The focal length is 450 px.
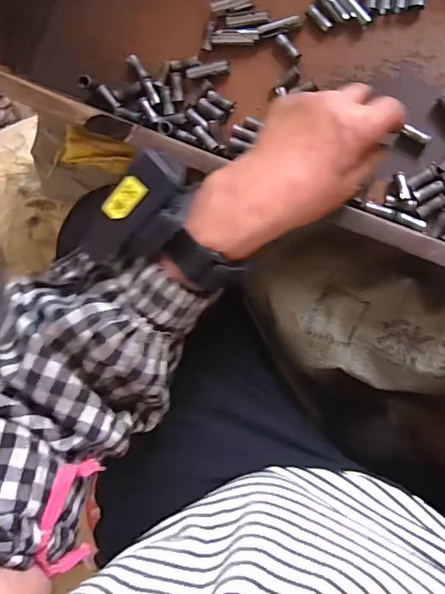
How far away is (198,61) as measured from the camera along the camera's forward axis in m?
0.364

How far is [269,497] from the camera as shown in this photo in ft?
1.068

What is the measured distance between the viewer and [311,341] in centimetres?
39.0

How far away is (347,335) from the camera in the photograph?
0.382 m

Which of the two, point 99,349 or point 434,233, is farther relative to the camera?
point 434,233

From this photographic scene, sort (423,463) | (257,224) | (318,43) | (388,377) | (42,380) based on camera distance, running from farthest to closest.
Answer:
(423,463)
(388,377)
(318,43)
(42,380)
(257,224)

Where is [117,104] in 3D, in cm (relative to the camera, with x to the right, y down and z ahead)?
(-9.2, -17.5, 39.2)

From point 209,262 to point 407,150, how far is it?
0.198 metres

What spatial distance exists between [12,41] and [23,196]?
0.914ft

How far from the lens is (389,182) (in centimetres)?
34.6

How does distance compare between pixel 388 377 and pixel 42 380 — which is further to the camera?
pixel 388 377

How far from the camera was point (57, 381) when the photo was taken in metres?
0.293

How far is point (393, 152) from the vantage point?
339 millimetres

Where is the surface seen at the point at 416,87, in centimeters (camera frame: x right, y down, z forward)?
(16.1, -17.4, 32.0)

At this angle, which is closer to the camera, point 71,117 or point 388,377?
point 71,117

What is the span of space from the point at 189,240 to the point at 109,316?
6.4 cm

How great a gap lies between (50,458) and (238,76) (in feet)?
0.983

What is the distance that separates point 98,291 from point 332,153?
6.55 inches

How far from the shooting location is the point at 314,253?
0.388m

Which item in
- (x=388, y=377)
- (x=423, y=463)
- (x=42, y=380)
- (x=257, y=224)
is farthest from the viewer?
(x=423, y=463)

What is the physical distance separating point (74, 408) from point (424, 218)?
10.91 inches

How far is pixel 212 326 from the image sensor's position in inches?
16.74

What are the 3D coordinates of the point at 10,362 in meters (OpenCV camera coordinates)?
(-0.122, 0.031, 0.315)
